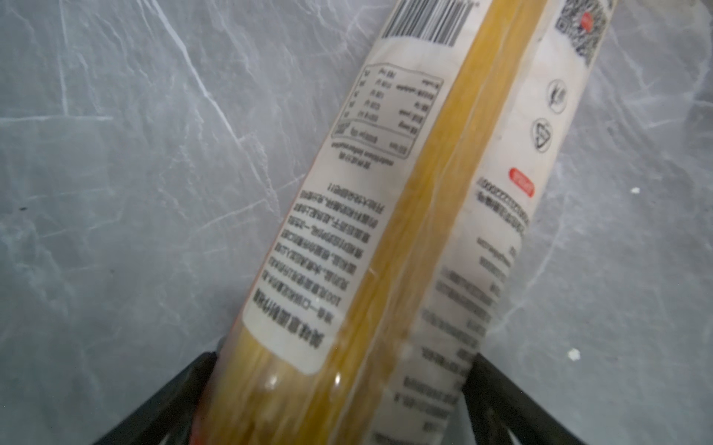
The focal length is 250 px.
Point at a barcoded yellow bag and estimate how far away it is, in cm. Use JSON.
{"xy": [350, 348], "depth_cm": 6.6}
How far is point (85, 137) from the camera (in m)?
0.110
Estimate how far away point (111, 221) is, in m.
0.105
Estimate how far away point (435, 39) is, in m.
0.085
